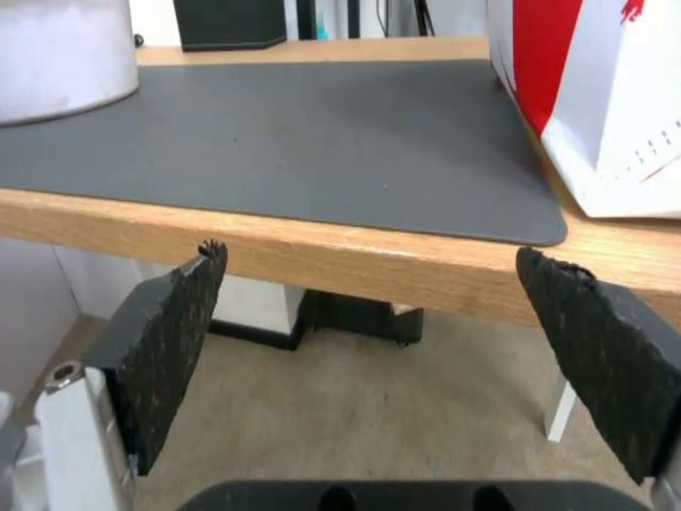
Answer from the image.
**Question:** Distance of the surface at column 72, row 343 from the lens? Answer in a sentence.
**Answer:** Looking through the camera, the surface at column 72, row 343 is about 52.0in away.

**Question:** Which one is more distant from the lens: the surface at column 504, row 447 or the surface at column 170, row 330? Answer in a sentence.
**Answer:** Comparing how far the surface at column 504, row 447 and the surface at column 170, row 330 are from the camera, the farther is the surface at column 504, row 447.

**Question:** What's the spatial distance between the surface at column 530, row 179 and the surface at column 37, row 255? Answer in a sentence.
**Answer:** In the real scene, the surface at column 530, row 179 and the surface at column 37, row 255 are separated by 62.2in, point to point.

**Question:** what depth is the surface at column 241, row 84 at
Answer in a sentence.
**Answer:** The distance from the camera to the surface at column 241, row 84 is 17.9in.

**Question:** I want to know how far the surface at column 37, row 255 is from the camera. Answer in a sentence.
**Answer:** In camera coordinates, the surface at column 37, row 255 has a depth of 48.2in.

